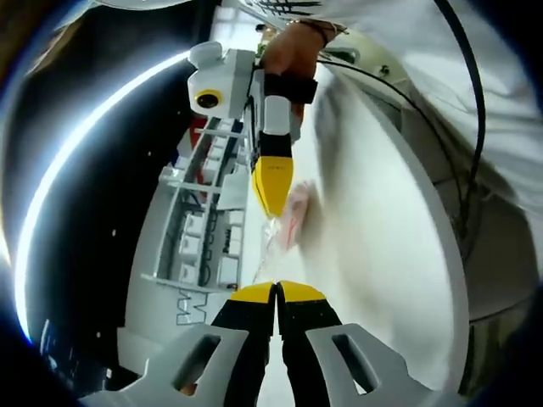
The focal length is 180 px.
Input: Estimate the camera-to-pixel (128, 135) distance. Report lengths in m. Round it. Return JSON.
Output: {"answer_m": 2.2}
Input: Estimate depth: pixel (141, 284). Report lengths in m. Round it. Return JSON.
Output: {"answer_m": 2.4}
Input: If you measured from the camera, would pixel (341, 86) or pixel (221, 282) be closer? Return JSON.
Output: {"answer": "pixel (341, 86)"}
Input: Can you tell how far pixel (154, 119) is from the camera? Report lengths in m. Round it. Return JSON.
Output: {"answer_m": 2.9}
